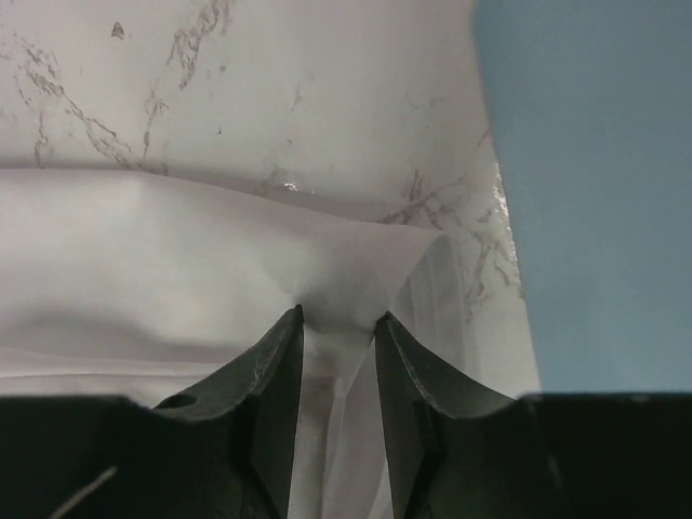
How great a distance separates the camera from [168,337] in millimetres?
185

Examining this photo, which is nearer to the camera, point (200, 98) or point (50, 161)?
point (200, 98)

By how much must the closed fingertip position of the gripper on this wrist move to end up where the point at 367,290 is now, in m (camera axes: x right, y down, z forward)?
(0.011, -0.010, 0.009)

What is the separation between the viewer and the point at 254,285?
6.55 inches

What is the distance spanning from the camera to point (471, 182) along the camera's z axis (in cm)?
13.7

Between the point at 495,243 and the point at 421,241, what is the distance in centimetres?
2.5

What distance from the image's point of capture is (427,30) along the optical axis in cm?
12.6

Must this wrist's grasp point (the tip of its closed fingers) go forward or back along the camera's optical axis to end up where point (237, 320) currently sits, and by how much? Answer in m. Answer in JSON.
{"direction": "forward", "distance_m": 0.024}

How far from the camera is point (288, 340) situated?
11.4cm

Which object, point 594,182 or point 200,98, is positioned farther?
point 200,98

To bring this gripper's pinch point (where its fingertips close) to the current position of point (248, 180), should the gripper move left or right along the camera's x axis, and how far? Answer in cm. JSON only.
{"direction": "left", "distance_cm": 3.3}

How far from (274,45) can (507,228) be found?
0.097m

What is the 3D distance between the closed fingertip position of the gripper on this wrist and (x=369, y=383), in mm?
44

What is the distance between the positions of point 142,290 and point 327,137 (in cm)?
10.4

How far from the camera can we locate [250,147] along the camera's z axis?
0.150 m

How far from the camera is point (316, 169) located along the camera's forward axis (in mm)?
148

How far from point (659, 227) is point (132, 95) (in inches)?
7.24

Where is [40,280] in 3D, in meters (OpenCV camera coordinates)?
(-0.143, 0.009, 0.198)

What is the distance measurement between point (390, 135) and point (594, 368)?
0.108 metres

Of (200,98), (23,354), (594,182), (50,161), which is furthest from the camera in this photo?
(23,354)

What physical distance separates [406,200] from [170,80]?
0.308 ft

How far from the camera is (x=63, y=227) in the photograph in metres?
0.185

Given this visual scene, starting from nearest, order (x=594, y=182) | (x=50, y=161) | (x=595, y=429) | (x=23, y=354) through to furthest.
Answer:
(x=595, y=429) → (x=594, y=182) → (x=50, y=161) → (x=23, y=354)

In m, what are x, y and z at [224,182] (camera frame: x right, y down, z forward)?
(-0.044, -0.029, 0.157)

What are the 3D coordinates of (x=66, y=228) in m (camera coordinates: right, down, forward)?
(-0.123, -0.014, 0.185)

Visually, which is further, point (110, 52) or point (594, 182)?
point (110, 52)

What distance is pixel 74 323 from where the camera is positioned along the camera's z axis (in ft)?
0.651
